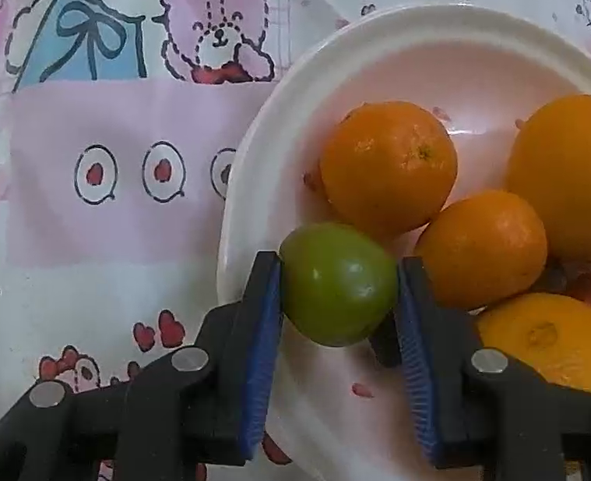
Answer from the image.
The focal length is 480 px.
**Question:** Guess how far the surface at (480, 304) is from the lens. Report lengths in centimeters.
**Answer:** Roughly 14.0 centimeters from the viewpoint.

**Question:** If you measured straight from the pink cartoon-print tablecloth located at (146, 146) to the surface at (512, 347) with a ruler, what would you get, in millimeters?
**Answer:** My estimate is 124 millimeters.

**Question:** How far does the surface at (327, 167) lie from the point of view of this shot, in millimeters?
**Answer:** I'd say 145 millimeters.

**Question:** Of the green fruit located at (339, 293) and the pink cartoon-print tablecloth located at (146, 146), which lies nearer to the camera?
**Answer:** The green fruit is the nearer one.

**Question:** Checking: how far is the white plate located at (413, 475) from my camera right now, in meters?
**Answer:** It's roughly 0.136 meters from the lens.

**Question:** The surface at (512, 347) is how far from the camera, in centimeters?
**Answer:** Around 12.1 centimeters.

